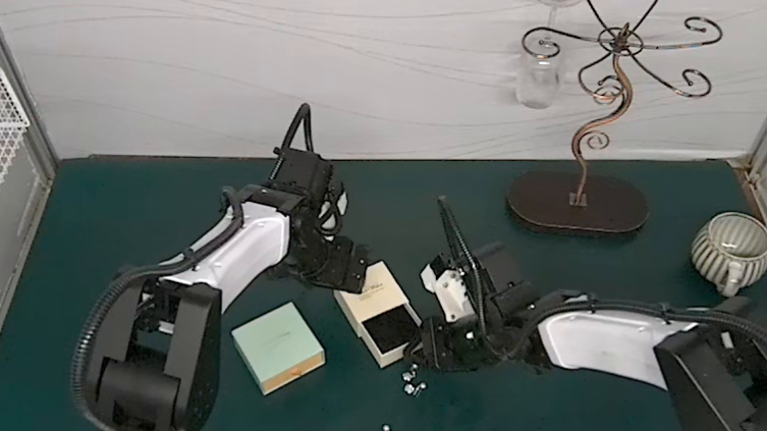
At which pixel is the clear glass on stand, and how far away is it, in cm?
(539, 63), 105.4 cm
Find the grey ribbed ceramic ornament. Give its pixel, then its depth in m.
(732, 248), 1.111 m
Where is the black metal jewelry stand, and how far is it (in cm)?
(577, 202), 116.9 cm
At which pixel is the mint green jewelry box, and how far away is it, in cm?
(280, 345), 97.7 cm
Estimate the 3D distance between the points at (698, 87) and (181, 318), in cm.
65.3
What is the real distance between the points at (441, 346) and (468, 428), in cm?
11.5
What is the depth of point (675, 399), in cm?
56.3
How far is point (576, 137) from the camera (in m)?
1.073
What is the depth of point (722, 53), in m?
0.930
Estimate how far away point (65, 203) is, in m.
1.192
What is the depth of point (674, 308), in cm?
60.4
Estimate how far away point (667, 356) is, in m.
0.556
